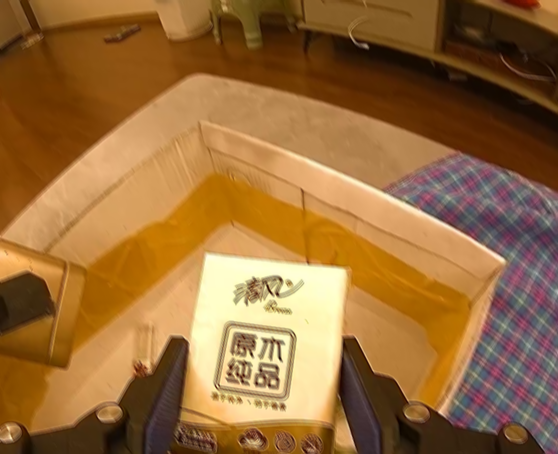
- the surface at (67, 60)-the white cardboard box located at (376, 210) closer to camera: the white cardboard box located at (376, 210)
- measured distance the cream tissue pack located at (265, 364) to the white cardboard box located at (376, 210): 116 millimeters
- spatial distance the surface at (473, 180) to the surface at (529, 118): 1200 millimeters
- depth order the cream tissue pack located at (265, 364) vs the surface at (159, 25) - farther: the surface at (159, 25)
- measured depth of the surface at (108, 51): 2101 millimeters
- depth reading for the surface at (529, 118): 1112 millimeters
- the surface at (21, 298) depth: 102 millimeters
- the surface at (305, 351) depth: 102 millimeters
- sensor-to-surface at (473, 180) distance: 328 millimeters
